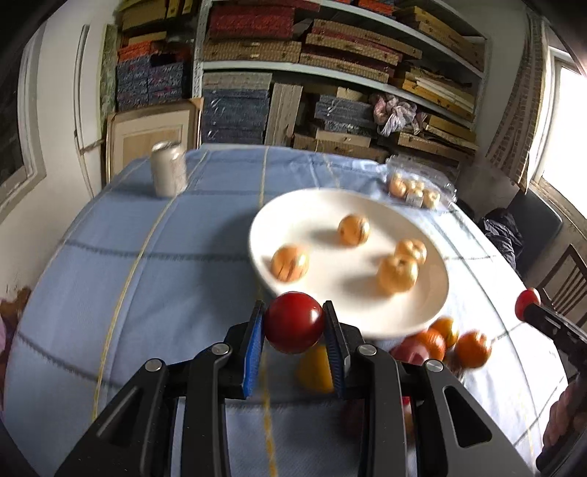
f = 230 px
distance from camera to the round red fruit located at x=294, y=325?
Estimated at 10.2 cm.

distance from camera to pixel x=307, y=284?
Estimated at 23.8 cm.

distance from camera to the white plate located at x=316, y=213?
Estimated at 33.6 cm.

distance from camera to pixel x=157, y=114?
Estimated at 91.3 cm.

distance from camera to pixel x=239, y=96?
Estimated at 102.7 cm.

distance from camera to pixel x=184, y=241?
Estimated at 27.1 cm.

